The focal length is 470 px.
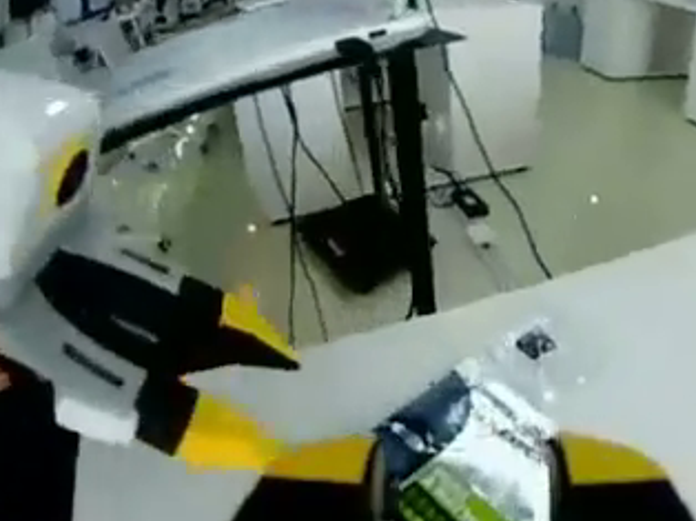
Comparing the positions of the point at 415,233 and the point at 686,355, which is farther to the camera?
the point at 415,233

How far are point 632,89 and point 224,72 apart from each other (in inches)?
132.82

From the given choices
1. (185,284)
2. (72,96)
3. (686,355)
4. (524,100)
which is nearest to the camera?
(72,96)

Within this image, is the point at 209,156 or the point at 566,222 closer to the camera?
the point at 566,222

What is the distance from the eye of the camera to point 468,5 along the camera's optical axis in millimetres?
1557

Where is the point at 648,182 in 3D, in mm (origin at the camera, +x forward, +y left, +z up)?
(1748, -1333, 345)

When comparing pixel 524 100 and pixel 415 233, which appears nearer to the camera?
pixel 415 233

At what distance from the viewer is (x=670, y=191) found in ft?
5.450

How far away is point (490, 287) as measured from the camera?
142.4 cm

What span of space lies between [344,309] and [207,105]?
1174mm

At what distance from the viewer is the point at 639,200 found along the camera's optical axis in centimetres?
165.3

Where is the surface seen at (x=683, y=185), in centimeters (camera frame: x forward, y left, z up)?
(168.4, -150.3, 33.6)

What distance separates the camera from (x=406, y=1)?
289mm

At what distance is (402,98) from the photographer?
0.546 m

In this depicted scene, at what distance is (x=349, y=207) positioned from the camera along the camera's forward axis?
68.76 inches

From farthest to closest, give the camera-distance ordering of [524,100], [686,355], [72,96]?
[524,100]
[686,355]
[72,96]

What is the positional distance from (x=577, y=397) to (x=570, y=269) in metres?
1.315

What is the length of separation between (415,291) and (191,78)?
524 millimetres

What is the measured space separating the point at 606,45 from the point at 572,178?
1677 mm

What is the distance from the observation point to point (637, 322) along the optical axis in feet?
0.926

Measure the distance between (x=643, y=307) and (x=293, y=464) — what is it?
30.2 cm

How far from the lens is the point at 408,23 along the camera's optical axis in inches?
11.49

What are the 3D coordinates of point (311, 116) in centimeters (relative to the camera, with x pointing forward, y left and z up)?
(161.9, 14.5, 51.2)
